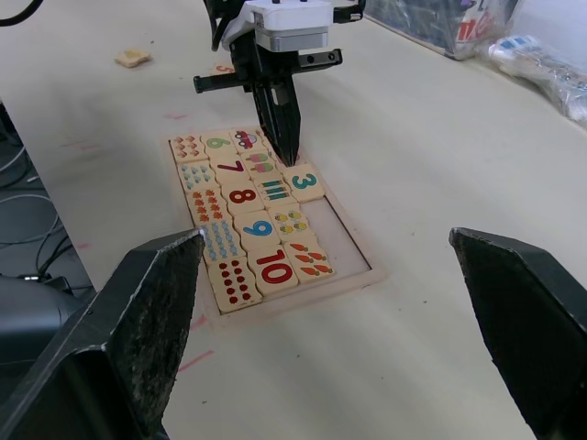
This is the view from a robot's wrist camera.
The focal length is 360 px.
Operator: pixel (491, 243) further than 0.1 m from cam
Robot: no
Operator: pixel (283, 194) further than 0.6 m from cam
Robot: no
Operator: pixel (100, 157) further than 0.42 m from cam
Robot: no
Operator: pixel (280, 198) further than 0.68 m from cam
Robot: no
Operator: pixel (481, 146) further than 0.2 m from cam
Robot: yes
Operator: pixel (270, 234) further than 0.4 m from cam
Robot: no
